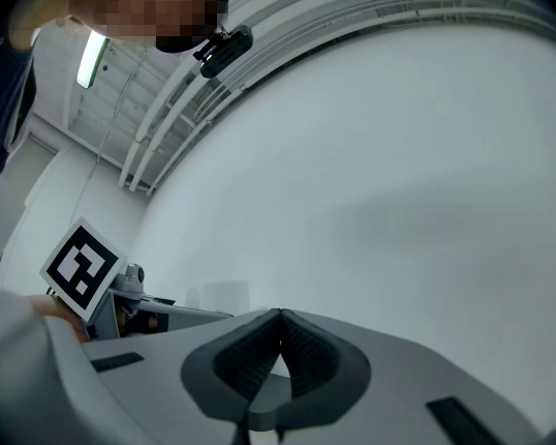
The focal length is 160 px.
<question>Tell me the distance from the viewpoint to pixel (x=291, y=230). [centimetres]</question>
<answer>25.1</answer>
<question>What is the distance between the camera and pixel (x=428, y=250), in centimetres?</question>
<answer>12.8</answer>
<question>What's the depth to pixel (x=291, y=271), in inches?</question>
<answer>8.6</answer>
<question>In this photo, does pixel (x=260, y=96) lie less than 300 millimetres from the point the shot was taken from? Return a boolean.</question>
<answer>False</answer>
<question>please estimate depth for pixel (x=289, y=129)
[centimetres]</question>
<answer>40.3</answer>
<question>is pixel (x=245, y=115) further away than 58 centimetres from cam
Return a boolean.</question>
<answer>True</answer>
